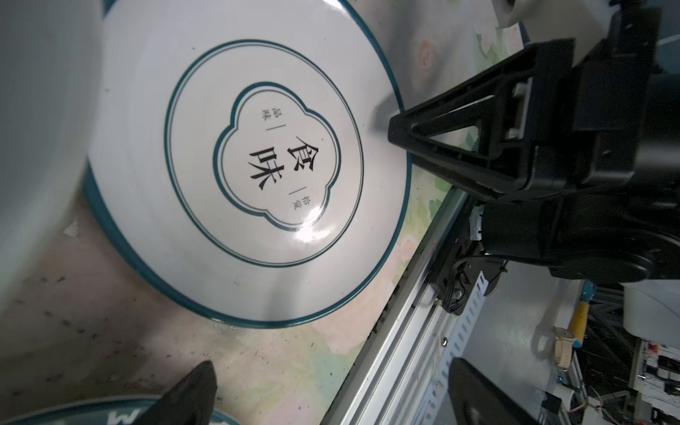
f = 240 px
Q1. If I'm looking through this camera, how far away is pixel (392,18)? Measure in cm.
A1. 18.9

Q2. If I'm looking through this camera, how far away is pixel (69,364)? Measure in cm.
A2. 10.0

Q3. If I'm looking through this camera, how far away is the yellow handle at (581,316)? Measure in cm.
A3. 50.6

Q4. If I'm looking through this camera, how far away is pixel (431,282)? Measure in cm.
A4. 23.7

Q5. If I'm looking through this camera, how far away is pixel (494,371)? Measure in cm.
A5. 34.3

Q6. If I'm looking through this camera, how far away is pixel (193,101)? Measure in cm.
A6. 10.9

